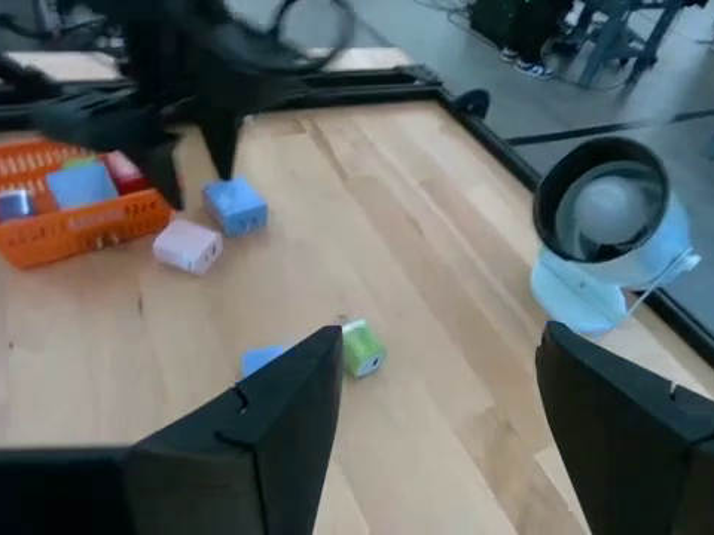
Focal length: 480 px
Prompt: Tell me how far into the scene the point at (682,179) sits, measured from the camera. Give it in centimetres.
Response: 250.7 centimetres

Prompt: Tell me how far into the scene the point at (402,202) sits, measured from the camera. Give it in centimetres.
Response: 57.2 centimetres

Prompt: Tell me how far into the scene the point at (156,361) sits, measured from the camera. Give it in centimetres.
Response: 38.7 centimetres

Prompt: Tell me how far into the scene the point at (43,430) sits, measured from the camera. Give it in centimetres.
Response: 34.2 centimetres

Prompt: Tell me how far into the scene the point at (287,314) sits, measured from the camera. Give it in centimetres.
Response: 43.5 centimetres

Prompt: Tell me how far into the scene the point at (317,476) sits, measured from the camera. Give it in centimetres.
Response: 8.7 centimetres

